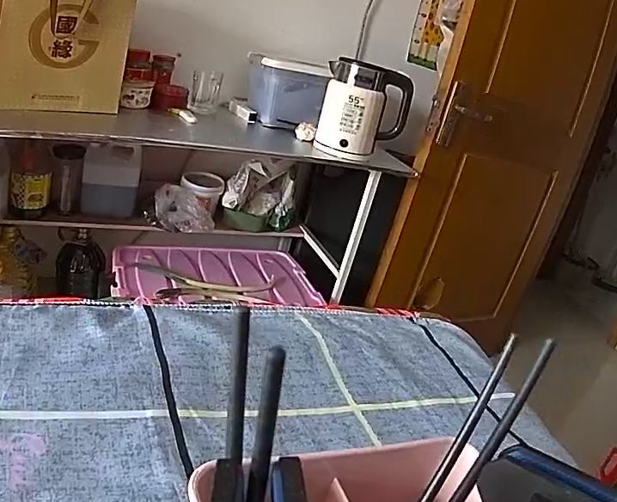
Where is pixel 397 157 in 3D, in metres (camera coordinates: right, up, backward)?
(0.241, 0.255, -1.408)

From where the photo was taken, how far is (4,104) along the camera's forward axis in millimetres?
1033

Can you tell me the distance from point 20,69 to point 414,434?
109.5cm

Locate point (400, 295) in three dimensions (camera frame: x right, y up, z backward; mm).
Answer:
(279, -129, -1577)

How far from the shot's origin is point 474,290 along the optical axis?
176.6 centimetres

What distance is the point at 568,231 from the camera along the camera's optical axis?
3.18 meters

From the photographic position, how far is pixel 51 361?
40.1cm

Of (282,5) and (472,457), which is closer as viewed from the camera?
(472,457)

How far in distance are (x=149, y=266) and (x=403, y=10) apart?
114.8cm

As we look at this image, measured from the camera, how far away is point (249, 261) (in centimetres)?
149.8

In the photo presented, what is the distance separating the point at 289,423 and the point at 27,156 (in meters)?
1.12

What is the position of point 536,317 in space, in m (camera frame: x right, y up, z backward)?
(1.209, -0.311, -2.596)

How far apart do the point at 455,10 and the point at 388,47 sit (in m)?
0.40

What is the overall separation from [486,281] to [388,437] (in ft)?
4.78

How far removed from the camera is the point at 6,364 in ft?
1.24

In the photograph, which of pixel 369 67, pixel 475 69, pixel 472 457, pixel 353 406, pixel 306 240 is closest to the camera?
pixel 472 457

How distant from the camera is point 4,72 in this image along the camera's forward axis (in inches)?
39.39

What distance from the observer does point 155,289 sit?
1.25 metres

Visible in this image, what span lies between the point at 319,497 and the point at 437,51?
176.5 centimetres

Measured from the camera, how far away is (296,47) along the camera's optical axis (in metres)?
1.53

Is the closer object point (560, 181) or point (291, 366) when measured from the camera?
point (291, 366)

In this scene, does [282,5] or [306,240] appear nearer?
[282,5]

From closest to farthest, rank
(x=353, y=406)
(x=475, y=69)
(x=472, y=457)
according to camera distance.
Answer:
(x=472, y=457), (x=353, y=406), (x=475, y=69)
